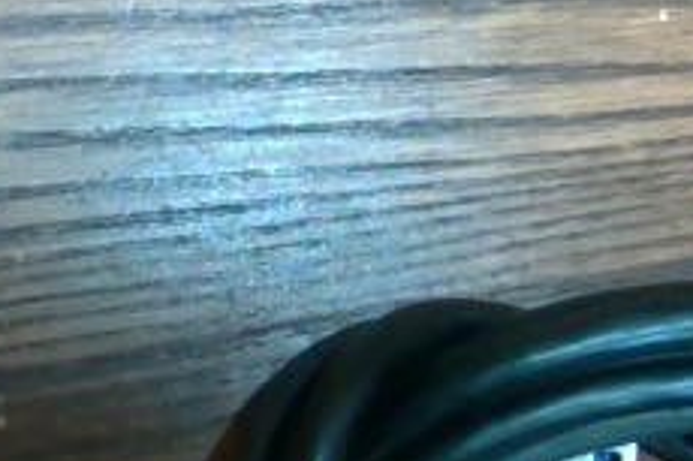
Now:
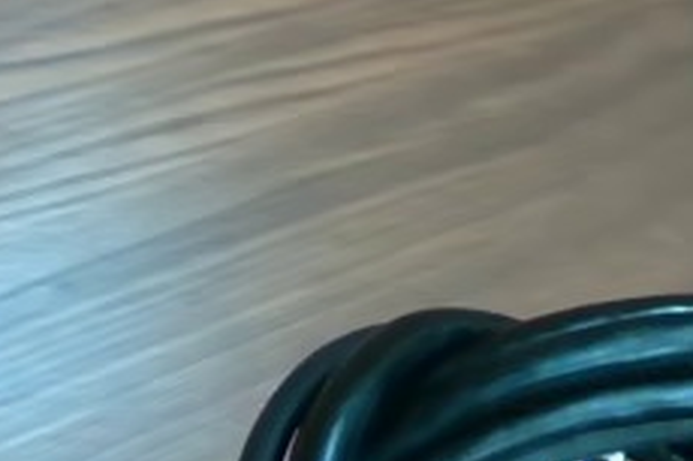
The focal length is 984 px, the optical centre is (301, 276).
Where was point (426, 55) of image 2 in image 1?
out of view
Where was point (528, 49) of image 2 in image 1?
out of view
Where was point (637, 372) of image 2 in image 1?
on the gripper
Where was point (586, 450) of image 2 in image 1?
on the gripper
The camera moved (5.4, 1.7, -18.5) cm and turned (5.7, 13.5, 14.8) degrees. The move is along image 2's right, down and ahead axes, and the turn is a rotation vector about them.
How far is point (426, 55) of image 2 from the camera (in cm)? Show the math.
Same point in image 1: out of view, so can't triangulate
Depth by eye ≈ 36.2 cm
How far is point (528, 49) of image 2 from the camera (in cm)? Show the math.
Same point in image 1: out of view, so can't triangulate
Depth by eye ≈ 38.1 cm
